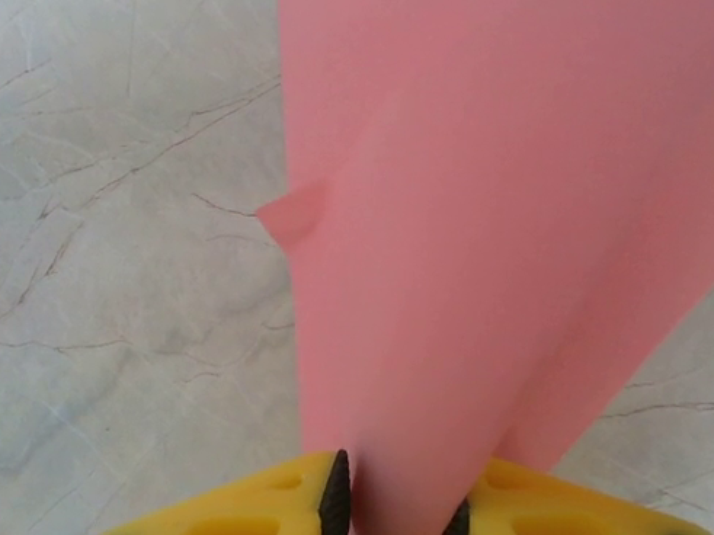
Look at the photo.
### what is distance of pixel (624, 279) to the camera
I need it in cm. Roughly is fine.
Its depth is about 10 cm.

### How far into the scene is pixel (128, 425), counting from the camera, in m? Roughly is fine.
Estimated at 0.12 m.

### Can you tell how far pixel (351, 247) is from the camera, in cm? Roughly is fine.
Looks like 11 cm.

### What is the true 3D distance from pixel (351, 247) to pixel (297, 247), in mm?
About 11 mm, straight-line.

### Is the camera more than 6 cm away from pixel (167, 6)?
Yes

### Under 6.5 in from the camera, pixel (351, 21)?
Yes

